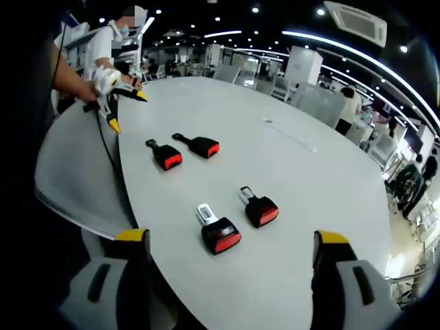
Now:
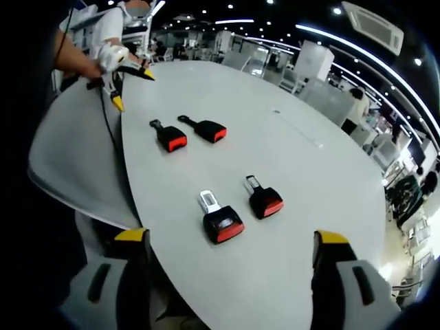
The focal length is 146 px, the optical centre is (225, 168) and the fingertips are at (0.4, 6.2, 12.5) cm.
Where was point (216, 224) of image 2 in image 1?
[213, 235]
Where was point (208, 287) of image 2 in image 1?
[209, 295]
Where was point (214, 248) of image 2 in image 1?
[214, 258]
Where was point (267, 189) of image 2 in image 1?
[261, 198]
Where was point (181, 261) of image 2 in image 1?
[181, 271]
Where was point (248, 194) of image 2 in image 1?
[243, 204]
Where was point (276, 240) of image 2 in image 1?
[274, 247]
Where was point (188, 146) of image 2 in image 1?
[183, 163]
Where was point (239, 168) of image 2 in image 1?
[233, 179]
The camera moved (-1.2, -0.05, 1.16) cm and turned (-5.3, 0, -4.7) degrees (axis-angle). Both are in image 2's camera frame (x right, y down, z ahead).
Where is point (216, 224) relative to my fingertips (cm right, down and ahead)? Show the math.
Match in image 1: (213, 235)
Lens distortion: small
Corrected for the turn = (213, 235) rotated by (5.3, 0, 4.7) degrees = (209, 218)
Parallax in x = 209 - 216 = -7 px, too small to triangulate
Depth ≈ 19.1 cm
Right of the camera ≈ -1.3 cm
Down from the camera ≈ 7.8 cm
Offset = (right, down, depth) - fingertips = (-1.3, 7.8, 19.1) - (0.4, 6.2, 12.5) = (-1.7, 1.6, 6.6) cm
Between the fingers? no
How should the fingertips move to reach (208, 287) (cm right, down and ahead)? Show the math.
Match in image 1: (209, 295)
Lens distortion: too large to triangulate
Depth ≈ 14.6 cm
Right of the camera ≈ -2.2 cm
Down from the camera ≈ 16.1 cm
Offset = (right, down, depth) - fingertips = (-2.2, 16.1, 14.6) - (0.4, 6.2, 12.5) = (-2.6, 9.9, 2.1) cm
Between the fingers? no
